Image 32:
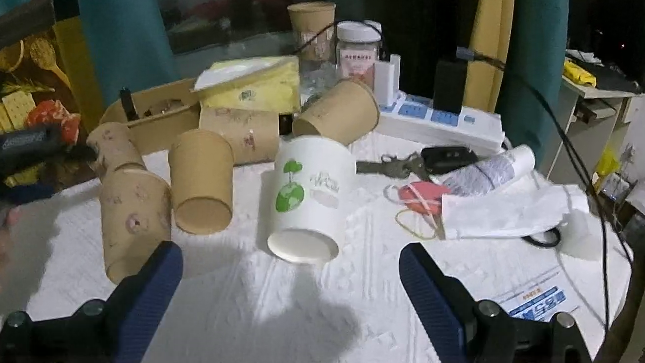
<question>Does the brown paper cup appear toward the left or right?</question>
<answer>left</answer>
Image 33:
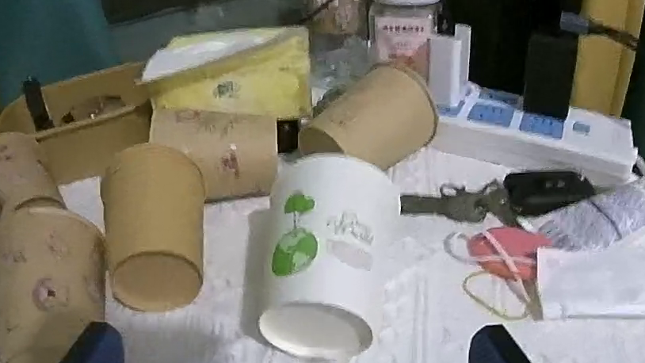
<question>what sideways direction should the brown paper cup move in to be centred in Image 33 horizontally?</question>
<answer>right</answer>
